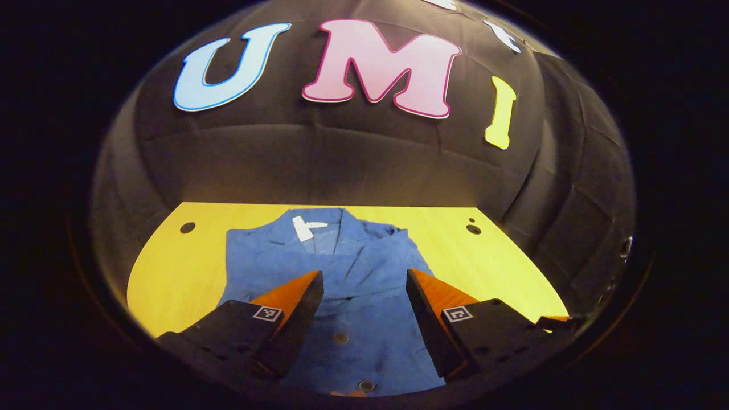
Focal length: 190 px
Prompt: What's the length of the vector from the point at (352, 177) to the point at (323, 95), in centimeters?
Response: 23.3

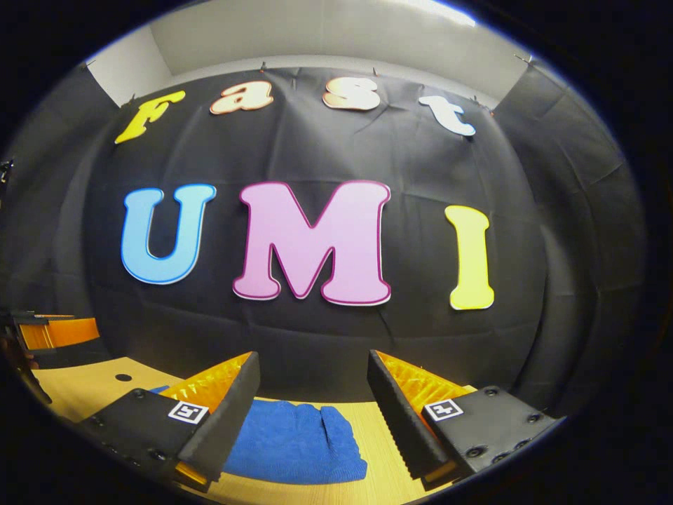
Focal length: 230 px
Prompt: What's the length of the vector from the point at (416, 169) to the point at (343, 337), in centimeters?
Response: 56.5

